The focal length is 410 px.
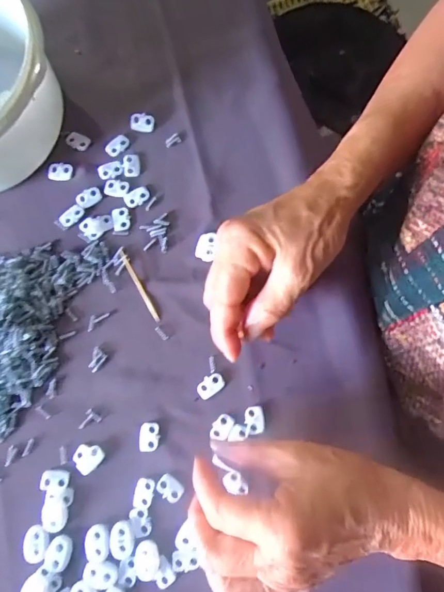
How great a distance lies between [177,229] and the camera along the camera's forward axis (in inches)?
12.75

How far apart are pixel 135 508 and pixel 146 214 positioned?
21.7 centimetres

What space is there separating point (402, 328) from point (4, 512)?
309 mm

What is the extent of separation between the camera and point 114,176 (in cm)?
33.1

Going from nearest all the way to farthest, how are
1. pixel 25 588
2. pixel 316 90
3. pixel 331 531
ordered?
pixel 331 531 → pixel 25 588 → pixel 316 90

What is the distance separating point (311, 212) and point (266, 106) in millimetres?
162

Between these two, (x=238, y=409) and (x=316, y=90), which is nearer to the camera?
(x=238, y=409)

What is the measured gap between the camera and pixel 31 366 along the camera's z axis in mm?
297

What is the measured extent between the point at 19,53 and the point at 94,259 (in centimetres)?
19.7

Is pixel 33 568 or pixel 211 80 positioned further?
pixel 211 80

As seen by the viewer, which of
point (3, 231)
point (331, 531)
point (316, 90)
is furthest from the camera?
point (316, 90)

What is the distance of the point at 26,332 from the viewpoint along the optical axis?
29.3 centimetres

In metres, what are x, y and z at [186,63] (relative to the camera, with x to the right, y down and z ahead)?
(-0.031, -0.203, 0.356)

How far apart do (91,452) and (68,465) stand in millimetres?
19

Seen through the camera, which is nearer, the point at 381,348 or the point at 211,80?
the point at 381,348

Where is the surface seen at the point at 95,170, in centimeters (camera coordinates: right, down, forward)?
(-10.3, -10.2, 33.2)

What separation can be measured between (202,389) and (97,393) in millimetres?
77

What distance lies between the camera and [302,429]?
0.960ft

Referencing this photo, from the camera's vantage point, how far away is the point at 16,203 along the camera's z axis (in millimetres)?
328

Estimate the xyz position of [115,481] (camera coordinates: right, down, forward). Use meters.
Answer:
(-0.075, 0.131, 0.287)

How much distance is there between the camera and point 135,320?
0.309m

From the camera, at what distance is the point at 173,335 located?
307 mm

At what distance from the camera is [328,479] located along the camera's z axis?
22.7 centimetres
